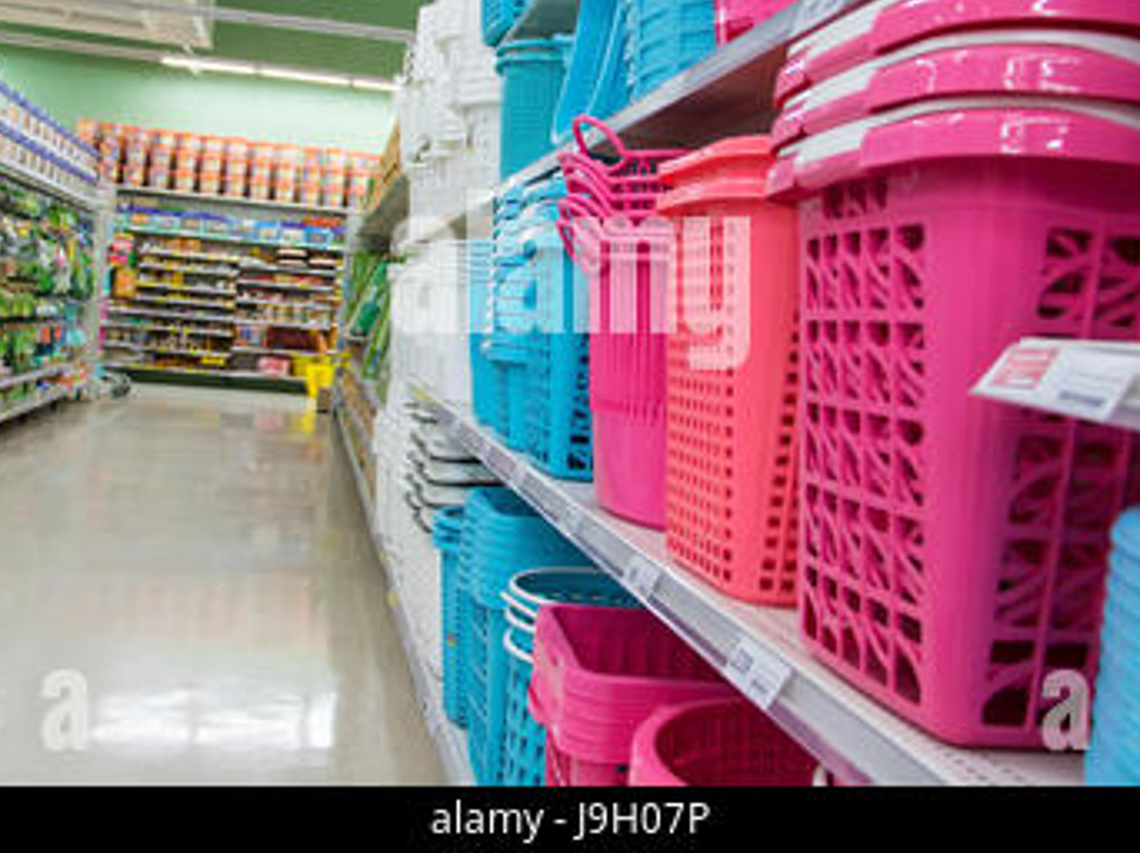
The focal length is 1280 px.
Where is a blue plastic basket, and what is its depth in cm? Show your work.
Location: (488, 581)
Opposite edges: (478, 781), (511, 494)
Size in the image = √((511 − 478)² + (781 − 494)²) = 289 px
Actual size ≈ 30.8 cm
Distance = focal length × actual size ÷ size in the image = 1280 × 30.8 ÷ 289 = 136.4 cm
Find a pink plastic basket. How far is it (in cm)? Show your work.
Location: (731, 374)
Opposite edges: (728, 141), (741, 598)
Size in the image = √((741 − 728)² + (598 − 141)²) = 457 px
Actual size ≈ 29.4 cm
Distance = focal length × actual size ÷ size in the image = 1280 × 29.4 ÷ 457 = 82.3 cm
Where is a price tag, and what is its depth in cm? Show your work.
Location: (1068, 378)
Opposite edges: (995, 374), (1131, 384)
Size in the image = √((1131 − 995)² + (384 − 374)²) = 136 px
Actual size ≈ 5.6 cm
Distance = focal length × actual size ÷ size in the image = 1280 × 5.6 ÷ 136 = 52.7 cm
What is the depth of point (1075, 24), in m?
0.604
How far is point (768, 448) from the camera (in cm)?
80.8
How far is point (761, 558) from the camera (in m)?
0.814
